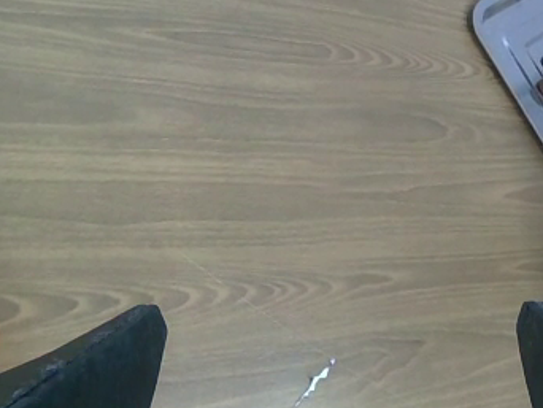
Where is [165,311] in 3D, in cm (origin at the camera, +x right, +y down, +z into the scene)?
(-7.6, 7.9, 46.2)

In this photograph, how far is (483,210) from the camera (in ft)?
1.944

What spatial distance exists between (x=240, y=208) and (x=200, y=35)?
150 mm

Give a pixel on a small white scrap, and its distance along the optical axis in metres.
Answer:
[315, 383], 0.486 metres

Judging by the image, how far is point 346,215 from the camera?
1.762ft

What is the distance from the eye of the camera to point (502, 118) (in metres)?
0.635

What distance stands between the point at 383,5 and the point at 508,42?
15.9cm

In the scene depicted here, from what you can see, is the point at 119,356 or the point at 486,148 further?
the point at 486,148

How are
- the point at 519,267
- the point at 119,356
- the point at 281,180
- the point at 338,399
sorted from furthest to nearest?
1. the point at 519,267
2. the point at 281,180
3. the point at 338,399
4. the point at 119,356

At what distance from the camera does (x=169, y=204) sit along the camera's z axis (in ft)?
1.592

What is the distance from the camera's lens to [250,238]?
1.641 ft

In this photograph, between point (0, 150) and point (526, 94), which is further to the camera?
point (526, 94)

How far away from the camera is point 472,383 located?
53.6 centimetres

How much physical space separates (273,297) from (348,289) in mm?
67

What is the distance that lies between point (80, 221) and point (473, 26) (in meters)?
0.443

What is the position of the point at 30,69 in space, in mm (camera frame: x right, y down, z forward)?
(-172, -97, 477)

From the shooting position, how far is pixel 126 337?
0.426 feet

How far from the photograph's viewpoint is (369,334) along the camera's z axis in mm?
513
